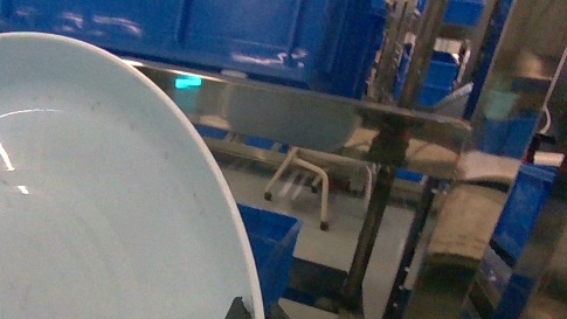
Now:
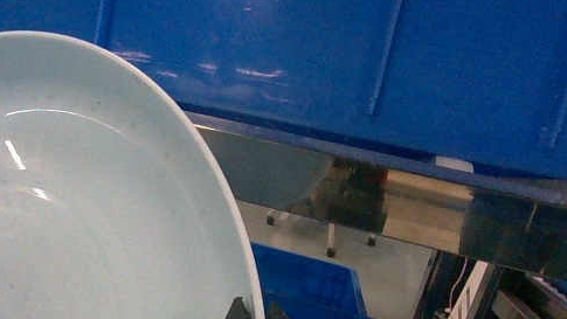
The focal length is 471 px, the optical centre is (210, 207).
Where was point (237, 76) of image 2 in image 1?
[95, 21]
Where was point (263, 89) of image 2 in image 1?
[112, 29]
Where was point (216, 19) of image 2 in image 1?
out of view
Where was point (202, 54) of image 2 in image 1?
[73, 7]
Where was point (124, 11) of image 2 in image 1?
out of view
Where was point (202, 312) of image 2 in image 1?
moved
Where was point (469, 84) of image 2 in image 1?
[239, 18]
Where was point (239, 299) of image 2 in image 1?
on the gripper
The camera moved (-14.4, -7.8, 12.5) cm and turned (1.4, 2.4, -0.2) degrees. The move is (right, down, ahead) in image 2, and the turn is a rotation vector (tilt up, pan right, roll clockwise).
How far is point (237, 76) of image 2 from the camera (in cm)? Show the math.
Same point in image 1: (95, 21)
Lens distortion: small
Without the rotation = (95, 21) rotated by (-1.4, -2.4, 0.2) degrees = (76, 32)
Shift in x = 76 - 237 = -161 px
Pixels from centre = 76 - 210 = -134 px
Depth = (focal length * move right - pixels from centre * move ahead) / shift = (471 * (-14.4) - (-134) * 12.5) / (-161) = (-6782.4 - (-1675)) / (-161) = -5107.4 / (-161) = 31.7 cm
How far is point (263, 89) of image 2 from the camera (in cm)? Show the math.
Same point in image 1: (112, 29)
Lens distortion: small
Without the rotation = (112, 29) rotated by (-1.4, -2.4, 0.2) degrees = (93, 40)
Shift in x = 93 - 263 = -170 px
Pixels from centre = 93 - 210 = -117 px
Depth = (focal length * move right - pixels from centre * move ahead) / shift = (471 * (-14.4) - (-117) * 12.5) / (-170) = (-6782.4 - (-1462.5)) / (-170) = -5319.9 / (-170) = 31.3 cm
